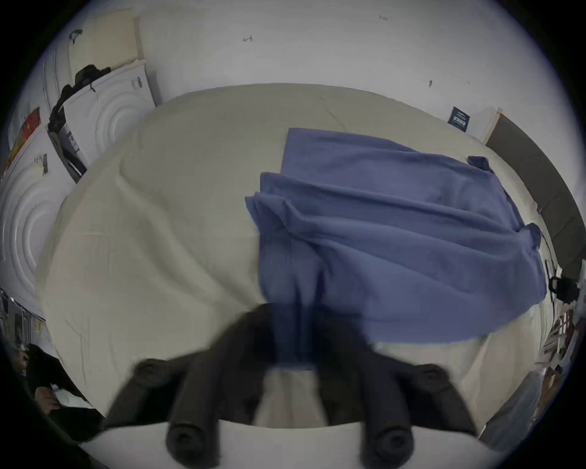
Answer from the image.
[request] Please tell me the depth of the point at (x=205, y=269) as seen from the camera. Measure in cm. Round it.
[reply] Approx. 14 cm
[request] Please tell me the depth of the point at (x=176, y=256) as seen from the camera. Measure in cm. Round it.
[reply] Approx. 14 cm
[request] Please tell me the depth of the point at (x=195, y=206) as seen from the camera. Measure in cm. Round it.
[reply] Approx. 18 cm
[request] Please tell me the depth of the point at (x=195, y=163) as seen from the camera. Measure in cm. Round it.
[reply] Approx. 23 cm
[request] Please tell me the depth of the point at (x=176, y=287) as seen from the camera. Measure in cm. Round it.
[reply] Approx. 13 cm
[request] Please tell me the depth of the point at (x=184, y=302) as seen from the camera. Measure in cm. Round it.
[reply] Approx. 12 cm
[request] How much distance lies between the point at (x=185, y=220) and the point at (x=195, y=206), point to point (cm)? Round it.
[reply] Approx. 2 cm
